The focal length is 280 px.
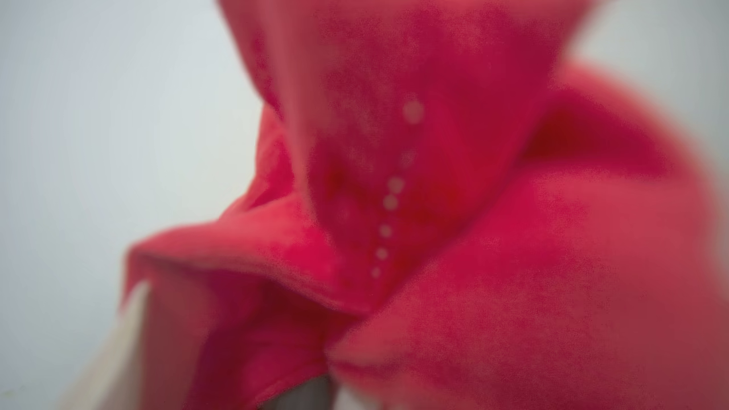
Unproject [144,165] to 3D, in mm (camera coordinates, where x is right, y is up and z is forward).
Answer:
(-379, 105, 459)

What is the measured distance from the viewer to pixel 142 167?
45.8cm

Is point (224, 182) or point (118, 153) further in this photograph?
point (224, 182)

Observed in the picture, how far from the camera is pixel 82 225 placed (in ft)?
1.414

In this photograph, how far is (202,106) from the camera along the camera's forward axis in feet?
1.584

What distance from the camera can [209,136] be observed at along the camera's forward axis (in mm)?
502

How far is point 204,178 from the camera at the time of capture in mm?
517

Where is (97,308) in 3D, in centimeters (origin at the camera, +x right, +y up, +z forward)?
(-48.5, -14.7, 47.2)

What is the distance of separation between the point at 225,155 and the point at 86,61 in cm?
23.4

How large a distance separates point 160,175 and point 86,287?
233mm

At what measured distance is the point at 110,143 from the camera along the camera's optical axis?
0.424 m

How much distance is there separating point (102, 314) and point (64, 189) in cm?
23.2

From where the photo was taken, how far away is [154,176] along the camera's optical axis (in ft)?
1.547

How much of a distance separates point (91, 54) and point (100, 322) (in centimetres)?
45.0

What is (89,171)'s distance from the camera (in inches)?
16.49

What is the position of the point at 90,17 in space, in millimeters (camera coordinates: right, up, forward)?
(-402, 305, 366)

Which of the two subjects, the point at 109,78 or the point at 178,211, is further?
the point at 178,211

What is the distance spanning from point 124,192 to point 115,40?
0.234m

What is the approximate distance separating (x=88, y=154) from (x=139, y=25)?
0.711ft

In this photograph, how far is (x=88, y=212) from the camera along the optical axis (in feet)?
1.414
